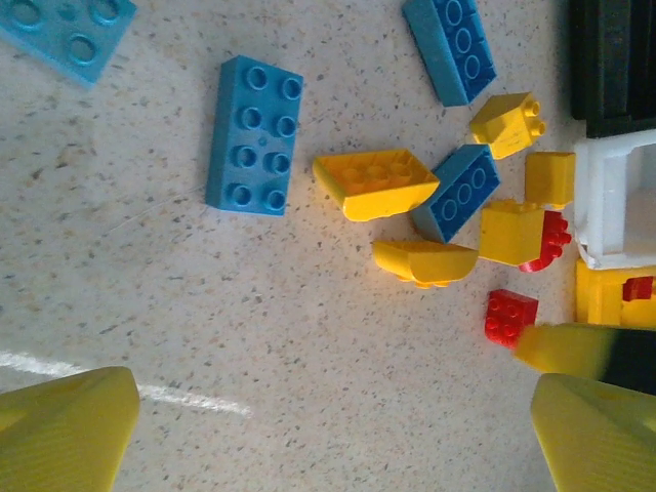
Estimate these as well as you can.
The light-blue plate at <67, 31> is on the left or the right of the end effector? Left.
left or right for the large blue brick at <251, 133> Left.
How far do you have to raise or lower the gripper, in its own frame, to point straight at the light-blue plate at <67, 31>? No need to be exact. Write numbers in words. Up by eight centimetres.
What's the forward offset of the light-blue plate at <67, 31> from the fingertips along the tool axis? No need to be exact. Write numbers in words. Eight centimetres.
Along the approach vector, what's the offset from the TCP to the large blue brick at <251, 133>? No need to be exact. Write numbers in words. Ten centimetres.
